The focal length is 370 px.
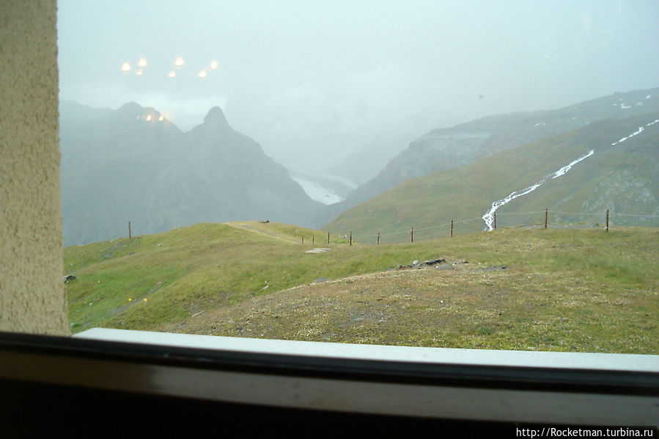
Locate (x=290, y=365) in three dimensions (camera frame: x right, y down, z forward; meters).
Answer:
(-0.11, 0.41, 1.04)

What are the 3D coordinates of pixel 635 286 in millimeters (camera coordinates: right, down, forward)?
(7551, 1653, 9148)

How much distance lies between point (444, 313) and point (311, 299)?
10.9 ft

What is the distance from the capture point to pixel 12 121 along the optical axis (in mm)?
1244

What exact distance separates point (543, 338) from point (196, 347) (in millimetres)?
5858

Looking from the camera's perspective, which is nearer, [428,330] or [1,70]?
[1,70]

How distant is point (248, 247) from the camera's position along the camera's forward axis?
23.9m

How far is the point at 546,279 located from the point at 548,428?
33.8 ft

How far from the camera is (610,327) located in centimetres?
612

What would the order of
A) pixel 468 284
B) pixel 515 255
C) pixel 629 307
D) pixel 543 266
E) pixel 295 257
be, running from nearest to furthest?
pixel 629 307 → pixel 468 284 → pixel 543 266 → pixel 515 255 → pixel 295 257

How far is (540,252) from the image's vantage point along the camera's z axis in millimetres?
13828

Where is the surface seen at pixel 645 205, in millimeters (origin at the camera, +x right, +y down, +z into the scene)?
(51997, -2353, 61094)

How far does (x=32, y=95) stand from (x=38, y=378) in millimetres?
963

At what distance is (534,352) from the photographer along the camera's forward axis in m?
1.15

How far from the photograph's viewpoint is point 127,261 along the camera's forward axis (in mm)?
26141

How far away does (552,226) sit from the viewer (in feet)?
68.7

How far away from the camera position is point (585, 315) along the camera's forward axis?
22.2 feet

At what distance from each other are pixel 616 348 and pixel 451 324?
7.16 feet

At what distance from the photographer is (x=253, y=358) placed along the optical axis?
1054 mm

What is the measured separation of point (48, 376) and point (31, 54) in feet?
3.60

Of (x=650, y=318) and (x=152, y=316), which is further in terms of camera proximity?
(x=152, y=316)

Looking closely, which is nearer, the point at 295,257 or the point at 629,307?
the point at 629,307

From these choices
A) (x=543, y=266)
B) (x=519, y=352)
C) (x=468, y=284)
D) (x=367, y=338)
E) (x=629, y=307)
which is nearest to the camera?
(x=519, y=352)
